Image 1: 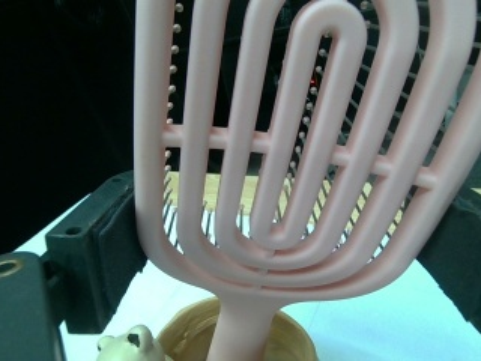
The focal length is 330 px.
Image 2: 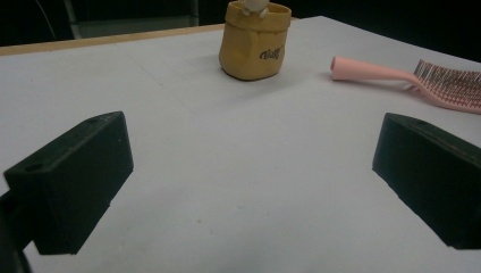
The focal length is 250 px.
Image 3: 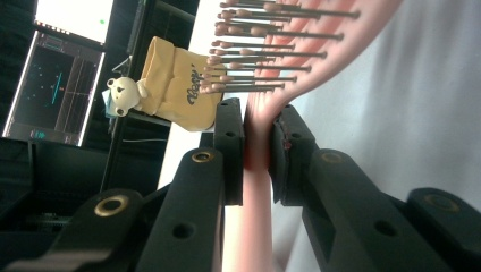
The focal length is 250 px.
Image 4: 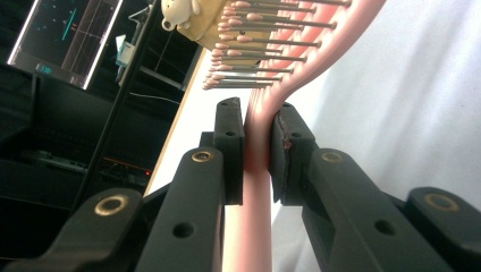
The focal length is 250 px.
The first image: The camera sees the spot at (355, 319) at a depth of 8.2 inches.
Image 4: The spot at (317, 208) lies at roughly 3.2 inches from the camera.
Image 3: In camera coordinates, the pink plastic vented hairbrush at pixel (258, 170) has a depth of 4.0 inches.
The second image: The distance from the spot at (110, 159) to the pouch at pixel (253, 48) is 9.3 inches.
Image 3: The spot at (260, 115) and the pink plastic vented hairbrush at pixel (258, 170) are 0.9 inches apart.
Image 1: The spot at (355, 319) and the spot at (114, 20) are 48.7 inches apart.
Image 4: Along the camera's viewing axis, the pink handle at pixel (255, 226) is 4.1 inches out.
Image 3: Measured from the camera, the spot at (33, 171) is 58.5 inches away.
